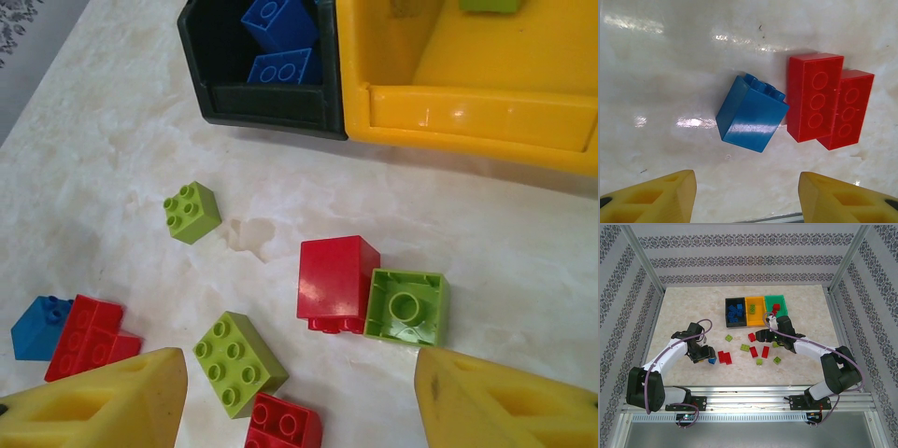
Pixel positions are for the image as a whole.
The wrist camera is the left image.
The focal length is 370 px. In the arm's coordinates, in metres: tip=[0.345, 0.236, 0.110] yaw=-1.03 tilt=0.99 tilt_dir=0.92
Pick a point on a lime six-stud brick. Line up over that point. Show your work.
Lime six-stud brick: pixel (239, 363)
Spot straight below the gripper: (403, 380)
Error right in the image ~ -0.082 m
Error up in the image ~ 0.009 m
Image right, in the arm's axes = (cos(yaw), sin(yaw)) = (cos(-1.03), sin(-1.03)) = (0.515, -0.857)
Image up, in the arm's axes = (-sin(yaw), cos(yaw)) = (0.857, 0.515)
Move = error right * image right + error up * image up = -0.082 * (0.515, -0.857) + 0.009 * (0.857, 0.515) = (-0.035, 0.075) m
Target = tip + move = (0.345, 0.236) + (-0.035, 0.075) = (0.310, 0.311) m
Length of the move = sqrt((-0.035)**2 + 0.075**2) = 0.083 m
Lined up to begin with (within 0.02 m)? 0.083 >= 0.02, so no
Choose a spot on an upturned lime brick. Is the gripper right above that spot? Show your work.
Upturned lime brick: pixel (406, 306)
Spot straight below the gripper: (403, 380)
Error right in the image ~ 0.009 m
Error up in the image ~ 0.030 m
Image right, in the arm's axes = (cos(yaw), sin(yaw)) = (cos(-1.03), sin(-1.03)) = (0.515, -0.857)
Image up, in the arm's axes = (-sin(yaw), cos(yaw)) = (0.857, 0.515)
Move = error right * image right + error up * image up = 0.009 * (0.515, -0.857) + 0.030 * (0.857, 0.515) = (0.030, 0.008) m
Target = tip + move = (0.345, 0.236) + (0.030, 0.008) = (0.375, 0.244) m
Length of the move = sqrt(0.030**2 + 0.008**2) = 0.031 m
Lined up (within 0.02 m)? 0.031 >= 0.02, so no
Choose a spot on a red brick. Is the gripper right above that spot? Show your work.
Red brick: pixel (337, 280)
Spot straight below the gripper: (403, 380)
Error right in the image ~ -0.018 m
Error up in the image ~ 0.042 m
Image right, in the arm's axes = (cos(yaw), sin(yaw)) = (cos(-1.03), sin(-1.03)) = (0.515, -0.857)
Image up, in the arm's axes = (-sin(yaw), cos(yaw)) = (0.857, 0.515)
Move = error right * image right + error up * image up = -0.018 * (0.515, -0.857) + 0.042 * (0.857, 0.515) = (0.027, 0.037) m
Target = tip + move = (0.345, 0.236) + (0.027, 0.037) = (0.372, 0.273) m
Length of the move = sqrt(0.027**2 + 0.037**2) = 0.046 m
Lined up (within 0.02 m)? 0.046 >= 0.02, so no
